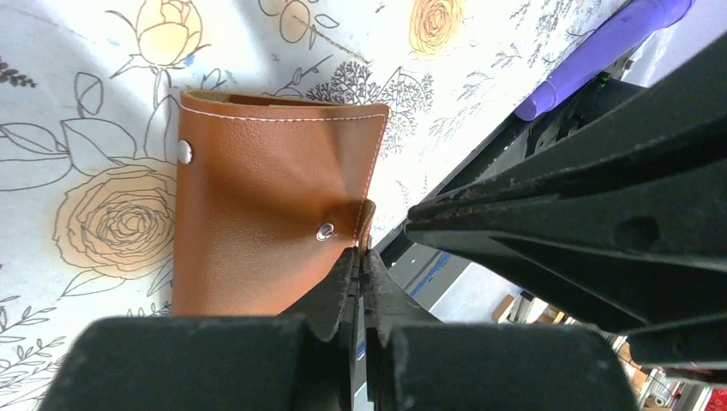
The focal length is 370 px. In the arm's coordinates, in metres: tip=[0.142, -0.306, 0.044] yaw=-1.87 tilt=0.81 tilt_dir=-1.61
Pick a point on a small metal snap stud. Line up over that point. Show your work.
Small metal snap stud: at (183, 145)
Spot straight below the gripper: (337, 239)
Error right in the image ≈ -0.043 m
Error up in the image ≈ 0.057 m
Image right, in the arm's axes = (cos(yaw), sin(yaw)) = (cos(-1.87), sin(-1.87)) = (-0.295, -0.956)
Image up, in the arm's axes = (-sin(yaw), cos(yaw)) = (0.956, -0.295)
Move = error right · image right + error up · image up = -0.043 · (-0.295, -0.956) + 0.057 · (0.956, -0.295) = (0.067, 0.024) m
Goal = tip + move = (0.142, -0.306) + (0.067, 0.024) = (0.209, -0.282) m
Length of the move = √(0.067² + 0.024²) = 0.071 m
Lined up to begin with (within 0.02 m)? 0.071 ≥ 0.02, so no
